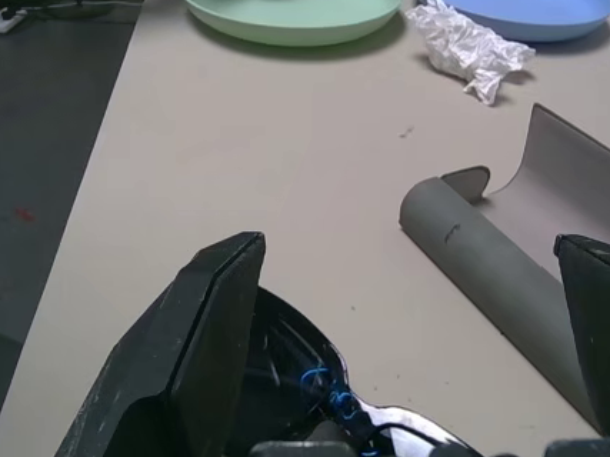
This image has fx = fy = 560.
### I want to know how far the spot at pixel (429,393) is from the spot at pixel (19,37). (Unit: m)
about 2.38 m

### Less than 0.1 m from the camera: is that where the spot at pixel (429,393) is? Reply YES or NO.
NO

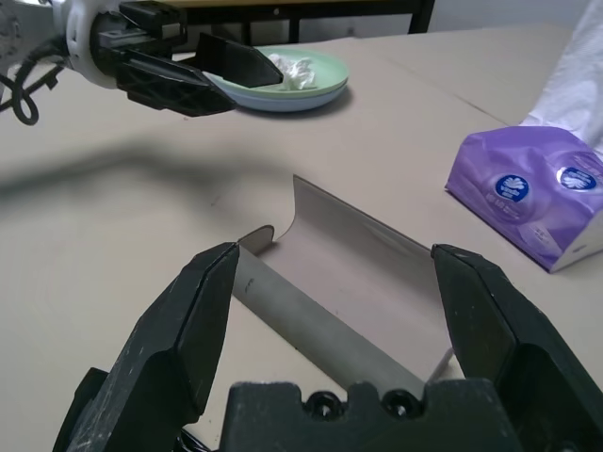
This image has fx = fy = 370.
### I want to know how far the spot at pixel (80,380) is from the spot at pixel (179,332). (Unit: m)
about 0.16 m

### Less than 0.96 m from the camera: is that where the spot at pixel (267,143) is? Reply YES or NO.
YES

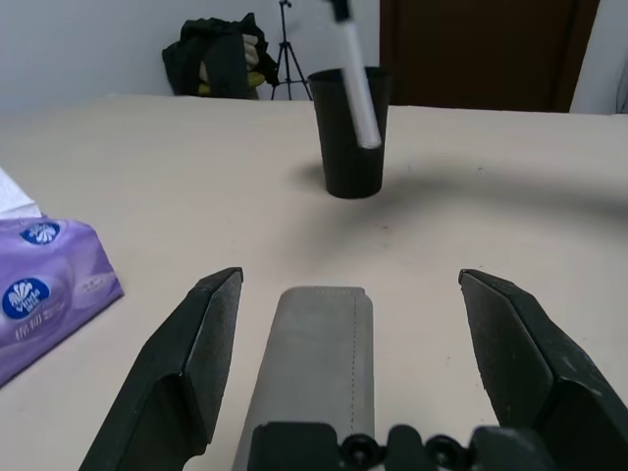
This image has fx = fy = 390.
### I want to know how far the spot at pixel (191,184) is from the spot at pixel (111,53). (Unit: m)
about 1.28 m

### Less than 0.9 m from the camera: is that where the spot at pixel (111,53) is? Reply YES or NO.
NO

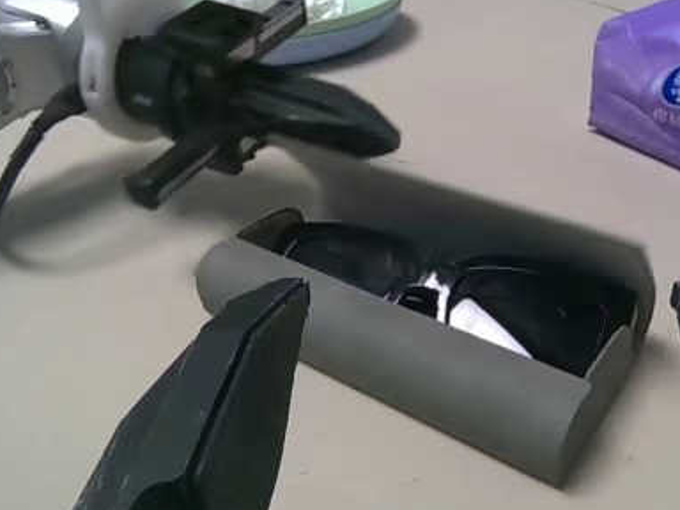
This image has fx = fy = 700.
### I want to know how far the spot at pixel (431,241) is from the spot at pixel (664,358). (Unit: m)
about 0.10 m

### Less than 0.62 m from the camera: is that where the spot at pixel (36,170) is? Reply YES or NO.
YES

